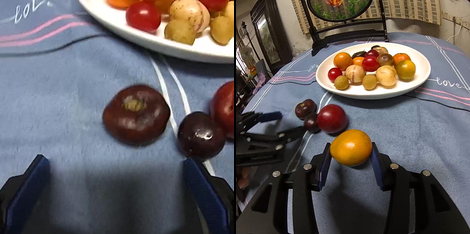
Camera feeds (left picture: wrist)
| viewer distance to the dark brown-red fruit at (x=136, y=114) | 12.1 cm |
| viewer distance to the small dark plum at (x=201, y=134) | 11.1 cm |
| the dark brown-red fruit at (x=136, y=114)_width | 3.9 cm |
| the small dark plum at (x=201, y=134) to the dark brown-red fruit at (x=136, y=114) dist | 4.1 cm |
